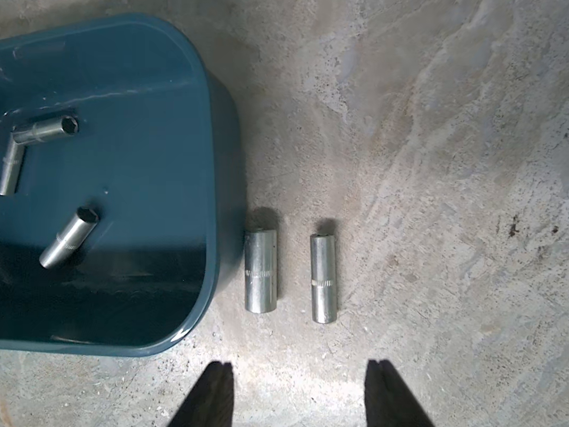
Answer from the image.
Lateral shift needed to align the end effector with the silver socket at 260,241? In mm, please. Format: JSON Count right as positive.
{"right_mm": -20}

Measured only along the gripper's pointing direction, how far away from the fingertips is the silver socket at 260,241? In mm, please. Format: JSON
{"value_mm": 109}

